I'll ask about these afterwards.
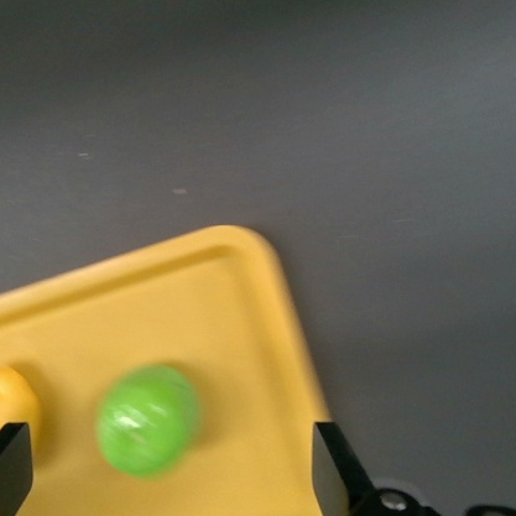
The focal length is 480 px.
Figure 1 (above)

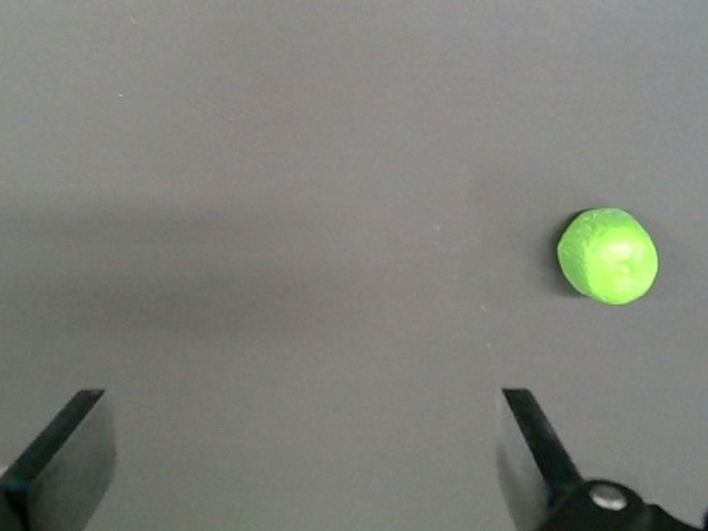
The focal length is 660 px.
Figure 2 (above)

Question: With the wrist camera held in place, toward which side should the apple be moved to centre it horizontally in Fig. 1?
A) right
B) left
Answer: A) right

